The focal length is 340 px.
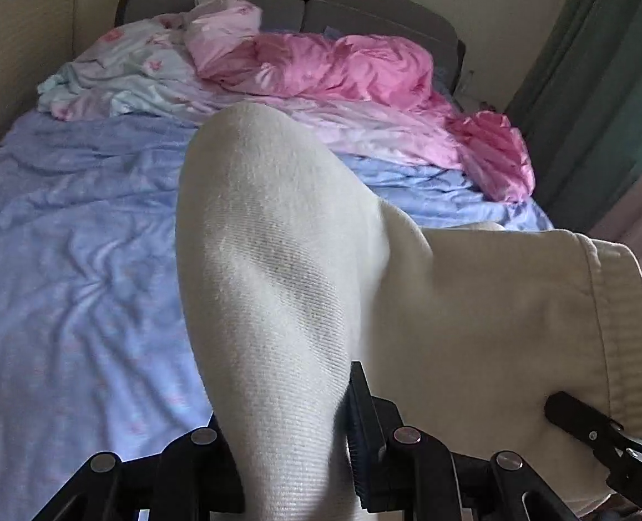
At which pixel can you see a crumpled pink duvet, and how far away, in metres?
(354, 65), 0.784 metres

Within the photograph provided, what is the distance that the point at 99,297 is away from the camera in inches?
15.38

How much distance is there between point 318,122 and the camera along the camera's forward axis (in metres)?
0.723

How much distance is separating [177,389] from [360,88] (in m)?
0.820

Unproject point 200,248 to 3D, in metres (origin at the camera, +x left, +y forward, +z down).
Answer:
(0.035, 0.094, -0.004)

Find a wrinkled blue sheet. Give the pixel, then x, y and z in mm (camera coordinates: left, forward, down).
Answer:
(49, 270), at (393, 378, 6)

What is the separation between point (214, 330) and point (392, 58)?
3.322 ft

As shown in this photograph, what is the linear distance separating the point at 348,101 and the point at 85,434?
2.859ft

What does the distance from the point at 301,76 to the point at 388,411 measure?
0.792 m

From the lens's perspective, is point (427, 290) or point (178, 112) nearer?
point (427, 290)

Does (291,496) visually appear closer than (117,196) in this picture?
Yes

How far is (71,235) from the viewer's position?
41.8 cm

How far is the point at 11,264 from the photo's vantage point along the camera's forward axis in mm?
359

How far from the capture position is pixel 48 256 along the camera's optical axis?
38.8cm

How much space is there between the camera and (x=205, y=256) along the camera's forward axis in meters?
0.092

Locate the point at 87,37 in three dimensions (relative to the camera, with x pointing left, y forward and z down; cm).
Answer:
(137.5, 136.3, -140.3)

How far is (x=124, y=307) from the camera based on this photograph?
0.396 meters

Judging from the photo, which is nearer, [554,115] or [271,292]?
[271,292]

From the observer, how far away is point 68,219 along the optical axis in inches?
16.78
